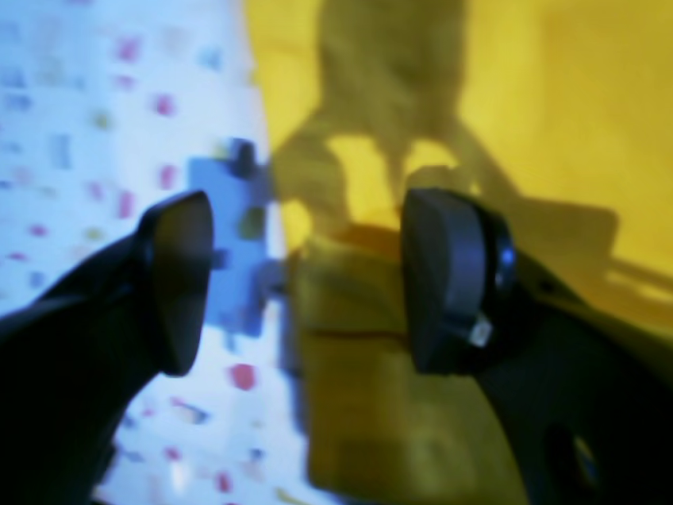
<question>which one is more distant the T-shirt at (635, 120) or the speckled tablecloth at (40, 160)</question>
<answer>I'd go with the speckled tablecloth.</answer>
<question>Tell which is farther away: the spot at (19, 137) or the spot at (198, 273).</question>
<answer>It's the spot at (19, 137).</answer>
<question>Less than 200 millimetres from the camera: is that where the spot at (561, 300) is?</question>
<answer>yes</answer>
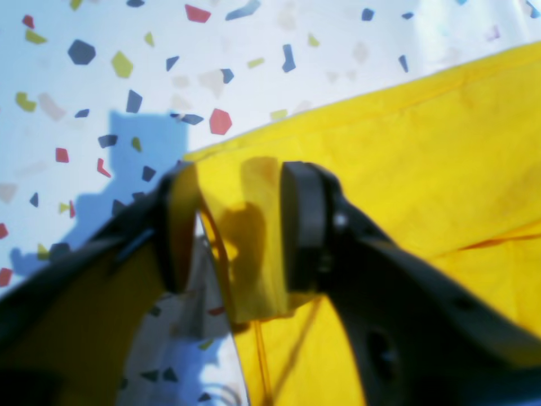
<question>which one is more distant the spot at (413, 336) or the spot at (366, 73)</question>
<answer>I'd go with the spot at (366, 73).</answer>
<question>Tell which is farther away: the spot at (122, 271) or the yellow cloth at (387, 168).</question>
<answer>It's the yellow cloth at (387, 168).</answer>
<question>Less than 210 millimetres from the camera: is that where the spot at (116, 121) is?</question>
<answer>yes</answer>
